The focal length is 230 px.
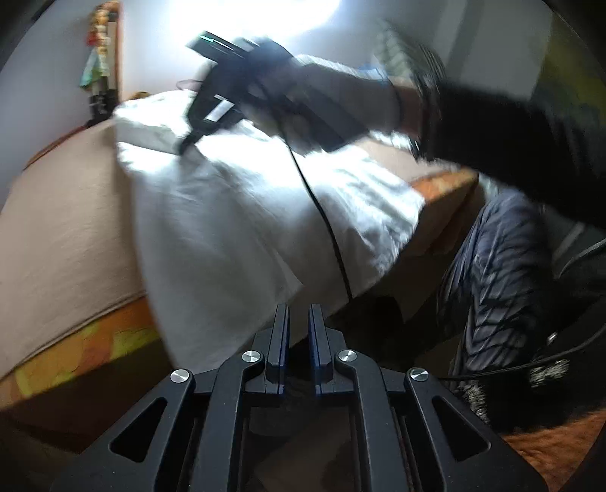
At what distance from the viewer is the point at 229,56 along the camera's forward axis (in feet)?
0.501

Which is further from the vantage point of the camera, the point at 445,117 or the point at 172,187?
the point at 172,187

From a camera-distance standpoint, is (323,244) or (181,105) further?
(181,105)

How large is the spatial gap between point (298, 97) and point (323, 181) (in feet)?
0.335

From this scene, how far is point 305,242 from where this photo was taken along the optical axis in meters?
0.197

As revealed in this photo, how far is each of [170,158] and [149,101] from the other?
0.319 meters

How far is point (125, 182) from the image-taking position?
247 millimetres

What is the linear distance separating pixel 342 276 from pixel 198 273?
0.125 m

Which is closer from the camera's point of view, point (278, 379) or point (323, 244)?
point (278, 379)

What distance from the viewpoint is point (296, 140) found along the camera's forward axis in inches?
8.12

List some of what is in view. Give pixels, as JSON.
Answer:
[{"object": "black cable", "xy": [335, 243]}, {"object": "striped dark garment", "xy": [504, 288]}, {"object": "figurine", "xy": [100, 45]}]

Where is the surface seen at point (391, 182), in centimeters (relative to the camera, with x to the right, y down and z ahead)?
(12.8, -9.3, 29.6)

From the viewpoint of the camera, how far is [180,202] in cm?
19.9

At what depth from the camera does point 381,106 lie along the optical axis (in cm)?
17.8

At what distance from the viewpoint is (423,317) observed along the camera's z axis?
40.3 centimetres

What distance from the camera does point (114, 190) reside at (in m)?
0.233

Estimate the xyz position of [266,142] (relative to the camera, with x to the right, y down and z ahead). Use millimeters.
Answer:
(-46, -149, 298)

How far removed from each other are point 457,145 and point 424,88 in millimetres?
64
